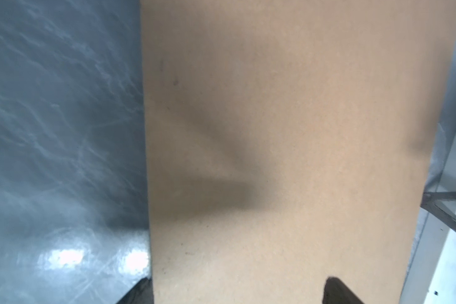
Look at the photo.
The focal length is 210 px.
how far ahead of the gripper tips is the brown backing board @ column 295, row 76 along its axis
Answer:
7.9 centimetres.
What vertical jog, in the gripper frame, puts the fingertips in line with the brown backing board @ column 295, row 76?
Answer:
Up 7.8 centimetres.
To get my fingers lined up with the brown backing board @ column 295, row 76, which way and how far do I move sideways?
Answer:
Right 3.4 centimetres.
